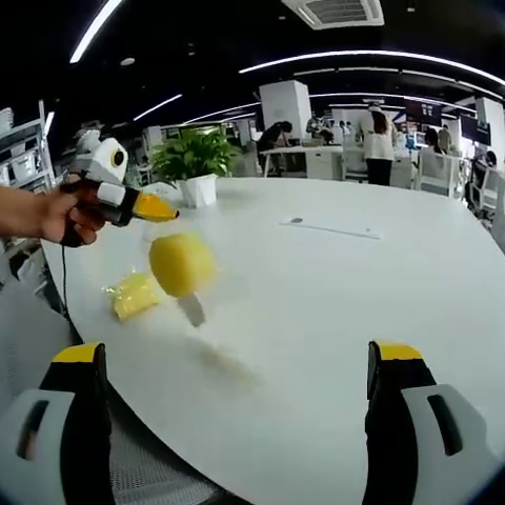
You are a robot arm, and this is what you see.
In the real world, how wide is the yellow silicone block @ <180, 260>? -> about 6.6 centimetres
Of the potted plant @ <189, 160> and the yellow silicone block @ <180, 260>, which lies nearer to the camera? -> the yellow silicone block
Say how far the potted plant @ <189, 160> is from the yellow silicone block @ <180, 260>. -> about 62.0 centimetres
